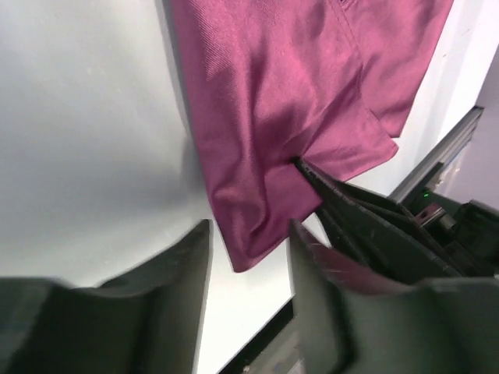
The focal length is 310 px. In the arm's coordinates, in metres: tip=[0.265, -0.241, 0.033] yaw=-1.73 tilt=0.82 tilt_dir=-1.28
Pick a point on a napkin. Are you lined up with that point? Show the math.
Napkin: pixel (296, 109)
Spot straight below the gripper: (234, 212)
Error right in the image ~ 0.049 m
Error up in the image ~ 0.041 m
Image right, in the arm's axes = (cos(yaw), sin(yaw)) = (cos(-1.73), sin(-1.73)) = (-0.159, -0.987)
Image up, in the arm's axes = (-sin(yaw), cos(yaw)) = (0.987, -0.159)
Move = error right * image right + error up * image up = 0.049 * (-0.159, -0.987) + 0.041 * (0.987, -0.159) = (0.033, -0.055) m
New position = tip + move = (0.265, -0.241) + (0.033, -0.055) = (0.298, -0.296) m
Distance to move = sqrt(0.033**2 + (-0.055)**2) = 0.064 m
Lined up (within 0.02 m)? 0.064 >= 0.02, so no
